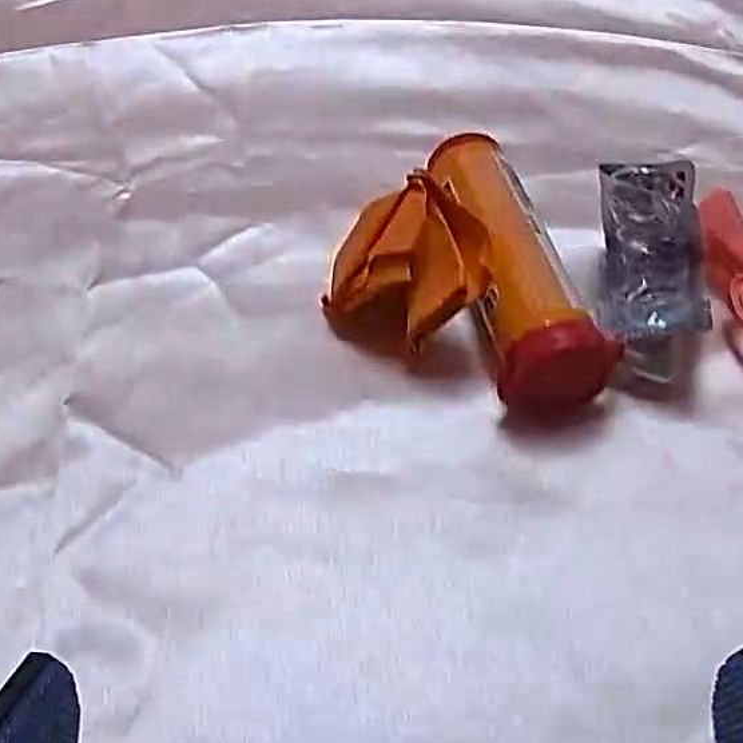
If I push the red cap at pixel (560, 364) from its right side, will it move away from the centre or toward the centre of the photo?
Answer: toward the centre
Facing the lens head-on, would the red cap at pixel (560, 364) be off to your left or right?
Answer: left
